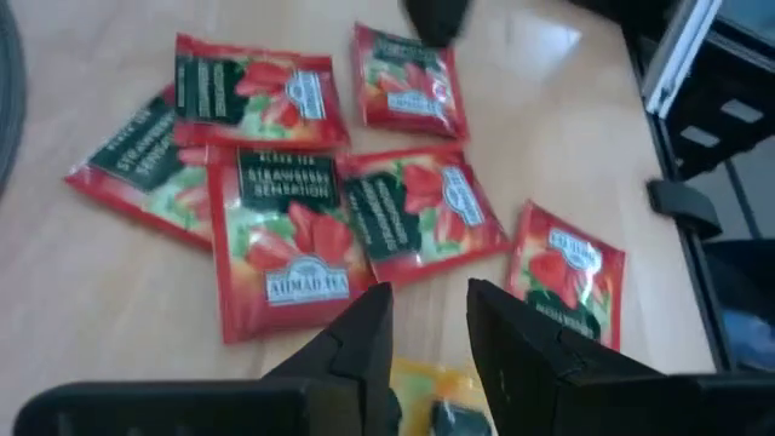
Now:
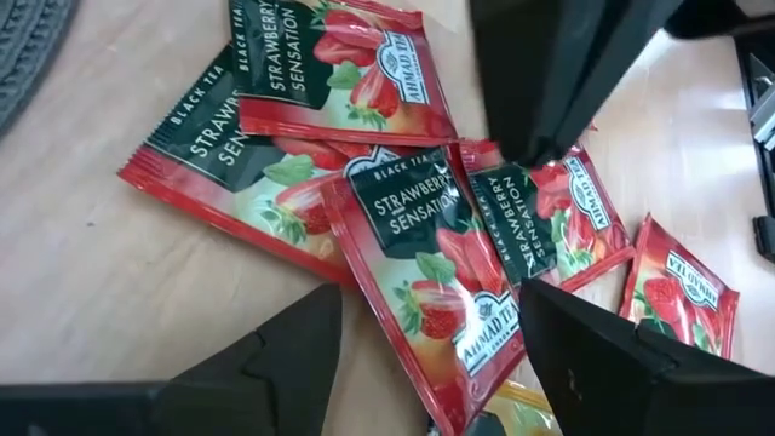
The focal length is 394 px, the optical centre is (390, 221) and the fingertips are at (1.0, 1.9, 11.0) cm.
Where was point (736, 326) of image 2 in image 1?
[627, 280]
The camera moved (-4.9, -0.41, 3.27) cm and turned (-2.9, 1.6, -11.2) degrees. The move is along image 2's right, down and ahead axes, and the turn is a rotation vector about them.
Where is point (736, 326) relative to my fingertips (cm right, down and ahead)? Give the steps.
Match in image 1: (627, 280)
Lens distortion: small
Without the rotation = (627, 280) rotated by (2.9, -1.6, 11.2) degrees = (597, 302)
Parallax in x = 597 - 736 = -139 px
Pixels from centre = 597 - 390 = 207 px
Depth = (focal length · move right - pixels from centre · move ahead) / parallax = (394 · (-4.9) - 207 · 3.27) / (-139) = (-1930.6 - 676.89) / (-139) = -2607.49 / (-139) = 18.8 cm
Right of the camera ≈ 16.8 cm
Down from the camera ≈ 5.1 cm
From the fingertips = (right, down, depth) - fingertips = (16.8, 5.1, 18.8) - (1.0, 1.9, 11.0) = (15.8, 3.2, 7.8) cm
Between the fingers? no
